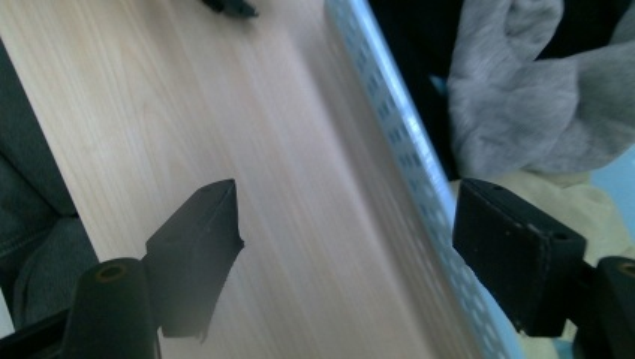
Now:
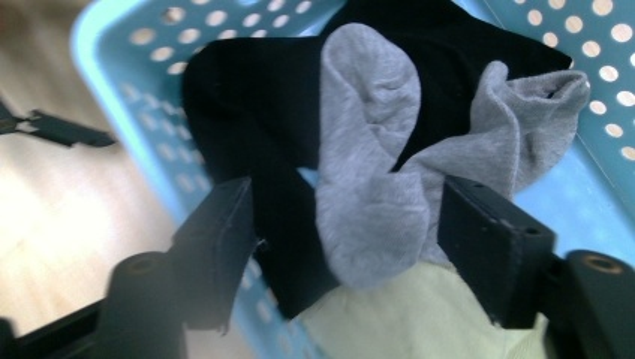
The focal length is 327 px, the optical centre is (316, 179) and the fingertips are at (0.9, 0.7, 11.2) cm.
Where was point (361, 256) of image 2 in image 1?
[493, 143]
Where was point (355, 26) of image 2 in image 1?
out of view
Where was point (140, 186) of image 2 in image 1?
[270, 72]
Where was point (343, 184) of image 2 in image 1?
[479, 81]
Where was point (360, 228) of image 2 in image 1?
[507, 110]
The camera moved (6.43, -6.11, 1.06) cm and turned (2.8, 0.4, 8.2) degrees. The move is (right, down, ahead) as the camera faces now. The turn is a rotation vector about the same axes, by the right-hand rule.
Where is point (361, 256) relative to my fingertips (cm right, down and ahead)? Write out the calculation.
In image 1: (493, 143)
Lens distortion: small
Without the rotation = (493, 143) rotated by (-2.8, -0.4, -8.2) degrees = (483, 135)
Parallax in x = 483 - 361 = 122 px
Pixels from centre = 483 - 316 = 167 px
Depth = (focal length * move right - pixels from centre * move ahead) / parallax = (327 * 6.43 - 167 * 1.06) / 122 = (2102.61 - 177.02) / 122 = 1925.59 / 122 = 15.8 cm
Right of the camera = (x - centre x) * depth / focal length = (361 - 316) * 15.8 / 327 = 2.2 cm
Down from the camera = (y - centre y) * depth / focal length = (256 - 179) * 15.8 / 327 = 3.7 cm
From the fingertips = (right, down, depth) - fingertips = (2.2, 3.7, 15.8) - (0.9, 0.7, 11.2) = (1.3, 3.0, 4.6) cm
Between the fingers? no
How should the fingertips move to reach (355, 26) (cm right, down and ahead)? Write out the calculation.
In image 1: out of view, so can't triangulate
Depth ≈ 17.3 cm
Right of the camera = (x - centre x) * depth / focal length = (355 - 316) * 17.3 / 327 = 2.1 cm
Down from the camera = (y - centre y) * depth / focal length = (26 - 179) * 17.3 / 327 = -8.1 cm
From the fingertips = (right, down, depth) - fingertips = (2.1, -8.1, 17.3) - (0.9, 0.7, 11.2) = (1.2, -8.8, 6.1) cm
Between the fingers? no
